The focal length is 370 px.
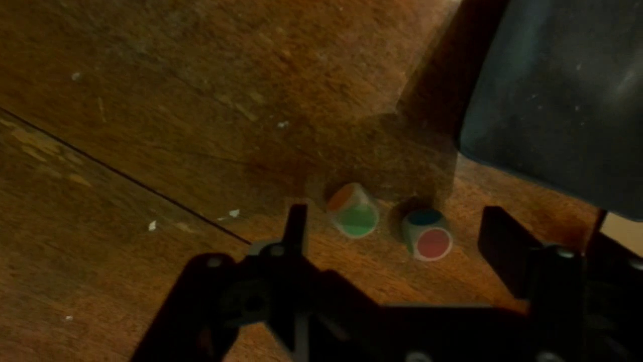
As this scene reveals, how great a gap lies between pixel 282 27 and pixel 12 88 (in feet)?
0.37

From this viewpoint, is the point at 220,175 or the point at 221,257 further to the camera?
the point at 220,175

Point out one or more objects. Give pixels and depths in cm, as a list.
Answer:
- black curved tray (558, 101): 16.1 cm

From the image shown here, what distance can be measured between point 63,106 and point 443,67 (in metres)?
0.16

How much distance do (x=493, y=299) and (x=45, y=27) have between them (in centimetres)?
25.3

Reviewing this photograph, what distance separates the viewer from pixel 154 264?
186mm

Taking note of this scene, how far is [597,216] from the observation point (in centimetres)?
20.0

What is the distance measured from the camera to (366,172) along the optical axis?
178mm

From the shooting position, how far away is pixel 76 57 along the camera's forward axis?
14.9 centimetres

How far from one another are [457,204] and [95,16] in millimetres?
181

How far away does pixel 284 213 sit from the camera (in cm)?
18.2

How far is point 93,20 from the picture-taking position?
5.72 inches

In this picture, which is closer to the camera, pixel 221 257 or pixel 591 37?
pixel 221 257

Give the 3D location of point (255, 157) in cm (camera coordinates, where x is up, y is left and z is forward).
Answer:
(1.2, 3.2, 17.1)

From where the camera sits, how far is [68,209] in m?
0.17

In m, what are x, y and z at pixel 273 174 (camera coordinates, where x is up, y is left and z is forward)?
(0.004, 0.024, 0.174)

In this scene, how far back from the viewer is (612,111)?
162 mm

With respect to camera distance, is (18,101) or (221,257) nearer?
(221,257)
